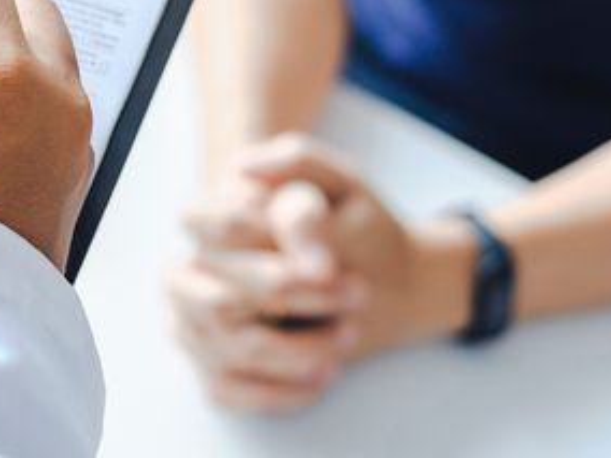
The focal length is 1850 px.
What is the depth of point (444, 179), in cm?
78.0
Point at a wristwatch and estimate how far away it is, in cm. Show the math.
Position in the image: (489, 284)
Opposite edges: (482, 220), (489, 338)
Apparent size = sqrt((489 - 482)^2 + (338 - 220)^2) = 118 px
Real size ≈ 4.9 cm
Distance from the camera = focal length * real size / apparent size = 1850 * 4.9 / 118 = 76.8 cm
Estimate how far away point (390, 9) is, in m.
0.947
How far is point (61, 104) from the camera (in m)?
0.594
